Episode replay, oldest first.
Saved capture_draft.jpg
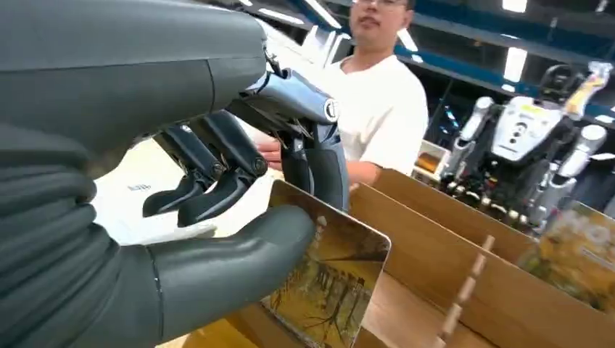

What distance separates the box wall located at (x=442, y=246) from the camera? 21.3 cm
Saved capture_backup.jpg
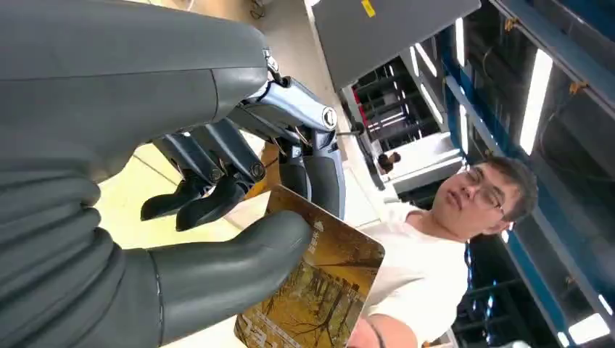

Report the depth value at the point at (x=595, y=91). 209.1 cm
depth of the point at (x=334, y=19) 69.8 cm
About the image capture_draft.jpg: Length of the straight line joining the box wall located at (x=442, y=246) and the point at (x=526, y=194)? 176.1 cm
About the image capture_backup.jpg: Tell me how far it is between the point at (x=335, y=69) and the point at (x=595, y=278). 392.9 cm
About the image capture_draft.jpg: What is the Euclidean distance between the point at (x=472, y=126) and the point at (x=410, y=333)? 201.8 cm
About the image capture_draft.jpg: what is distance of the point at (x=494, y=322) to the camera 19.7 cm
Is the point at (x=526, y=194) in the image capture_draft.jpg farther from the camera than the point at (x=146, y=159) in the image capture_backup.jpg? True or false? True
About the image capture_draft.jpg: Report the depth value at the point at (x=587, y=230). 16.4 cm
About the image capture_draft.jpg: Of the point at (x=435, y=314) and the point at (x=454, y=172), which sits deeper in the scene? The point at (x=454, y=172)
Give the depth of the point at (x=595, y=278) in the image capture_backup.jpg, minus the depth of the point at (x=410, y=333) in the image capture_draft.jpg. 288.9 cm
